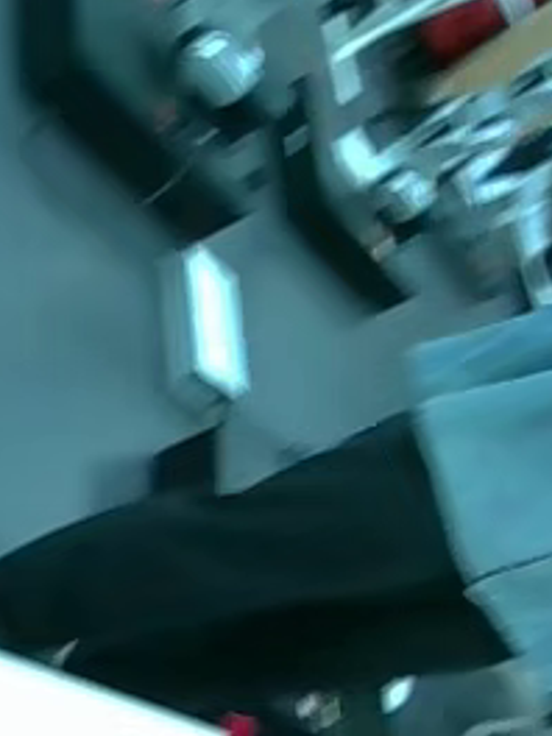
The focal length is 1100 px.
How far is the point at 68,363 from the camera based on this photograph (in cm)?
222.2

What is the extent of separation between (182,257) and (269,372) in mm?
447

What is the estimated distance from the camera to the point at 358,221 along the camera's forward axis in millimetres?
3713

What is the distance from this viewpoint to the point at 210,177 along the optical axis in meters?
2.714

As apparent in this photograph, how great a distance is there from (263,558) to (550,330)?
1.201 feet

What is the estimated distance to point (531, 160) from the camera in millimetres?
3974

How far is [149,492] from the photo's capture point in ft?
7.534

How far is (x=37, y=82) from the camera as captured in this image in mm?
2459

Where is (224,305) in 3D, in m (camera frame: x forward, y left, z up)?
(2.786, 0.133, 0.151)

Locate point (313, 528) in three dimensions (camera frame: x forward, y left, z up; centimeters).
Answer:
(113.7, -3.8, -16.8)

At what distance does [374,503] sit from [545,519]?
166 mm

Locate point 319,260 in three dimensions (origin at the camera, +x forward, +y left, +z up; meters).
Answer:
(3.738, -0.134, 0.344)

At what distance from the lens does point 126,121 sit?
2551 millimetres

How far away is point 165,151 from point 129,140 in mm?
89

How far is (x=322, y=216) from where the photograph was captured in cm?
359.3

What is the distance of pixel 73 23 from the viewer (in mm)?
2436
